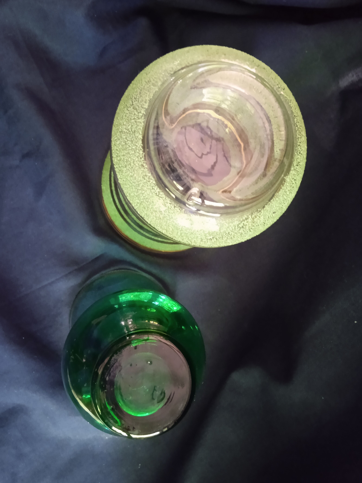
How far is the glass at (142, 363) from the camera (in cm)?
24.6
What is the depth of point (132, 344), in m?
0.20
